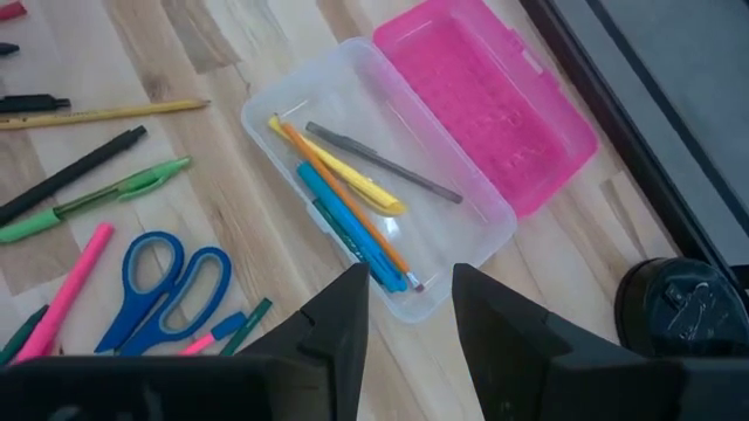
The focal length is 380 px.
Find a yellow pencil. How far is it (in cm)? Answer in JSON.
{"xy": [111, 114], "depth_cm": 29.8}
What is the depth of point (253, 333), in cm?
28.6
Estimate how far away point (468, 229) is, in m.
0.341
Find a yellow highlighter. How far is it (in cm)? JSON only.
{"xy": [365, 187], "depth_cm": 31.8}
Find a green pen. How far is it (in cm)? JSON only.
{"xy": [101, 195], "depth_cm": 28.1}
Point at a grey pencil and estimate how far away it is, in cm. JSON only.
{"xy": [380, 163], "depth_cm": 33.7}
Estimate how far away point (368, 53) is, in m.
0.331
